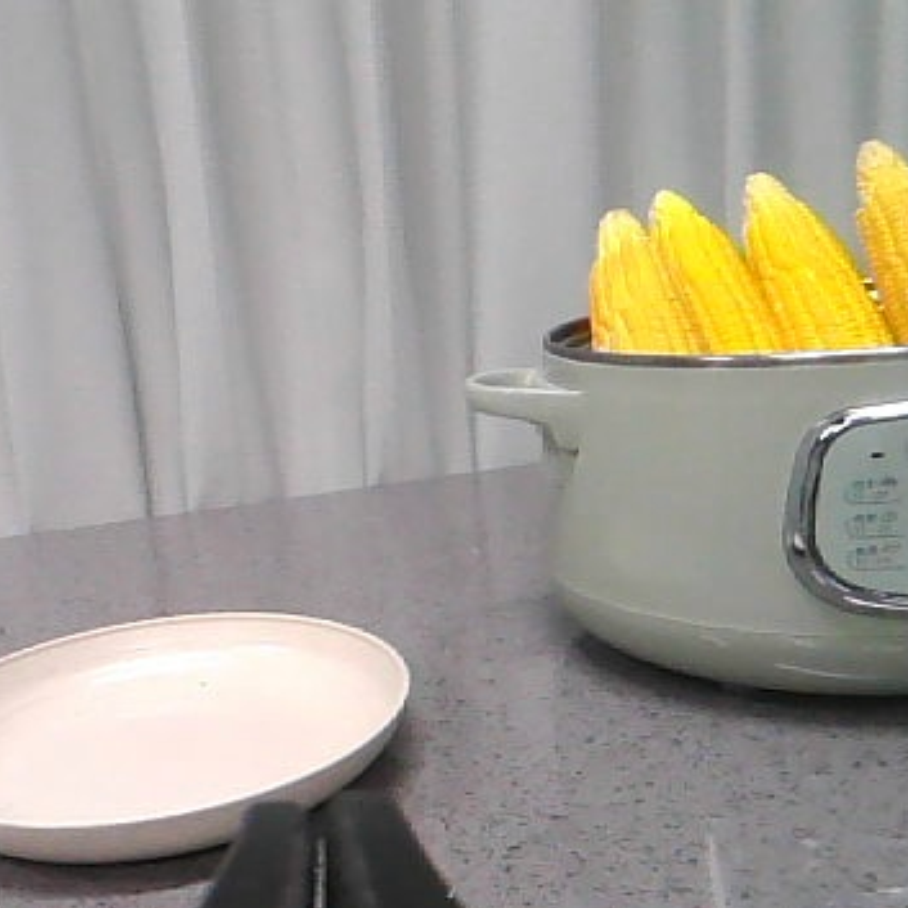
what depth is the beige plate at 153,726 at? 52.1 cm
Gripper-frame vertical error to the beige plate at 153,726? down: 18.2 cm
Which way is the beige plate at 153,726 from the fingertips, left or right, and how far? left: 6.0 cm
